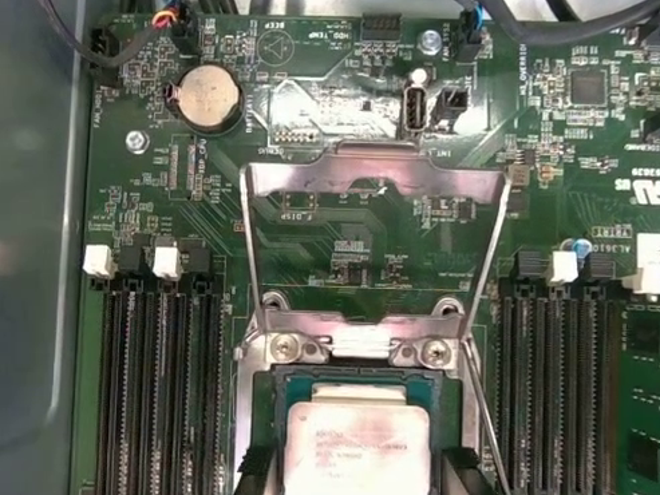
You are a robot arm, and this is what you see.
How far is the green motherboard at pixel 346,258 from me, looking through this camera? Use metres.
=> 0.169 metres.
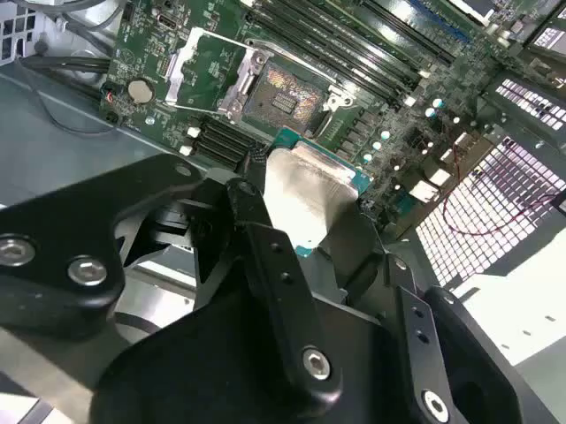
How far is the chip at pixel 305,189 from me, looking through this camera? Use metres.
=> 0.148 metres.
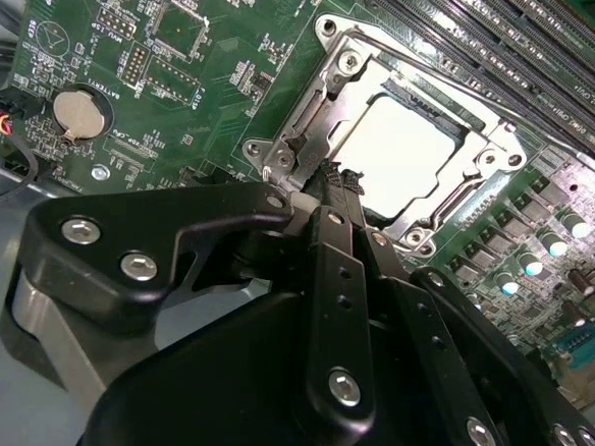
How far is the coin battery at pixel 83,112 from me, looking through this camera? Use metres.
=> 0.158 metres.
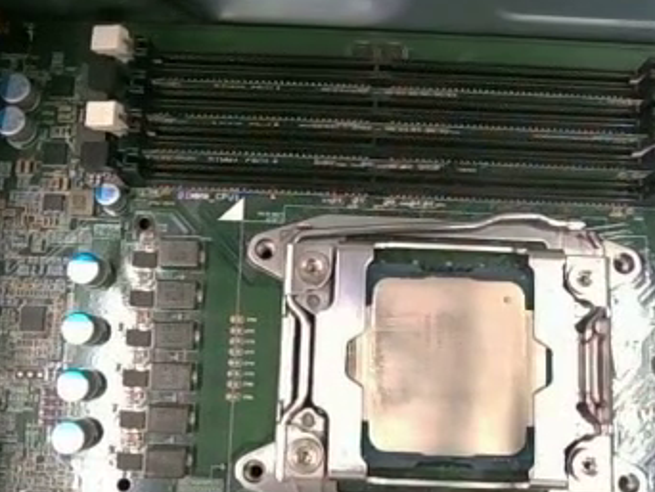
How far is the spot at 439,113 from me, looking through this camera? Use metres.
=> 0.202 metres.
